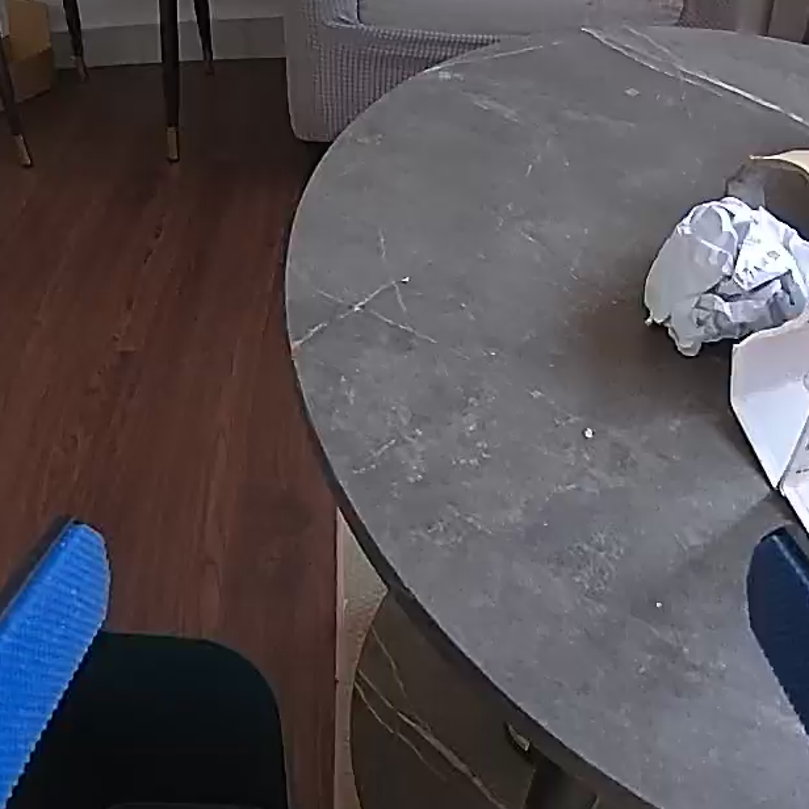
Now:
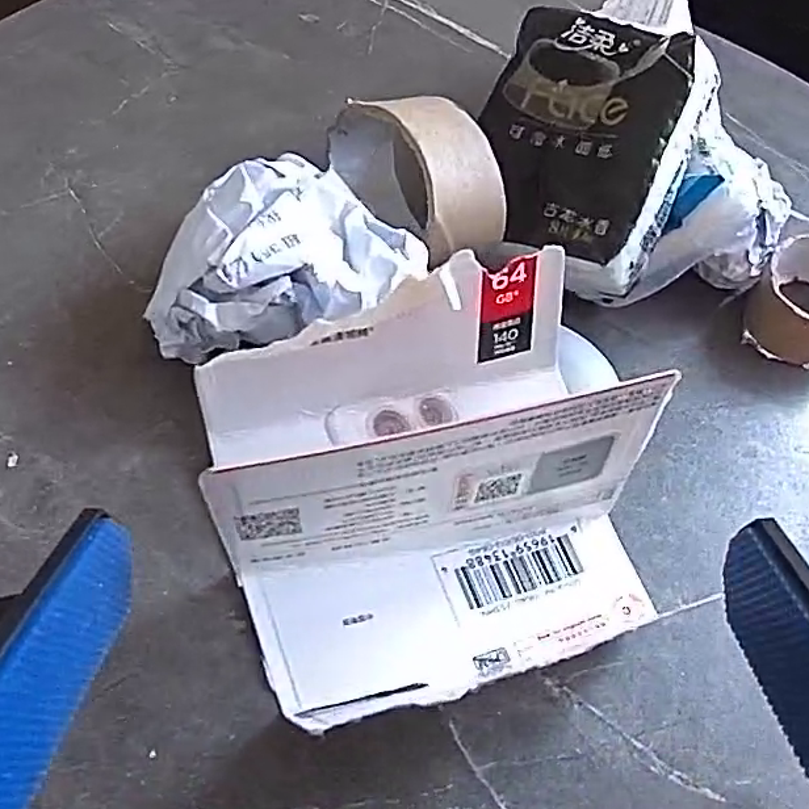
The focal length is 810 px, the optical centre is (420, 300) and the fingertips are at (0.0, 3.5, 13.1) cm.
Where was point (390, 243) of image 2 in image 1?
out of view
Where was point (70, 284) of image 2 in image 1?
[567, 306]
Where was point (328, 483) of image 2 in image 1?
out of view
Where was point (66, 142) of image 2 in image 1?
[499, 199]
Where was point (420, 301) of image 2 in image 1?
out of view
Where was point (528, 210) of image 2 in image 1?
out of view
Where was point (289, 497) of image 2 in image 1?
out of view
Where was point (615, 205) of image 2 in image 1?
out of view
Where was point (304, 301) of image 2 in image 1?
[783, 297]
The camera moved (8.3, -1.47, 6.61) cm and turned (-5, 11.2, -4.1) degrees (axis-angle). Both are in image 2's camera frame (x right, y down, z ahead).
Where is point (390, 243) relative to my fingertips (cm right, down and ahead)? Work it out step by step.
In image 1: out of view, so can't triangulate
Depth ≈ 17.6 cm
Right of the camera = (x - centre x) · depth / focal length = (390 - 420) · 17.6 / 810 = -0.7 cm
Down from the camera = (y - centre y) · depth / focal length = (243 - 300) · 17.6 / 810 = -1.2 cm
From the fingertips = (right, down, depth) - fingertips = (-0.7, -1.2, 17.6) - (0.0, 3.5, 13.1) = (-0.7, -4.7, 4.5) cm
Between the fingers? no
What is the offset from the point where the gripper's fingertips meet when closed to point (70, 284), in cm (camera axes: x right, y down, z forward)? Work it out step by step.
In image 1: (567, 306)
Lens distortion: too large to triangulate
Depth ≈ 18.5 cm
Right of the camera ≈ -8.6 cm
Down from the camera ≈ -0.4 cm
From the fingertips = (right, down, depth) - fingertips = (-8.6, -0.4, 18.5) - (0.0, 3.5, 13.1) = (-8.6, -3.9, 5.4) cm
Between the fingers? no
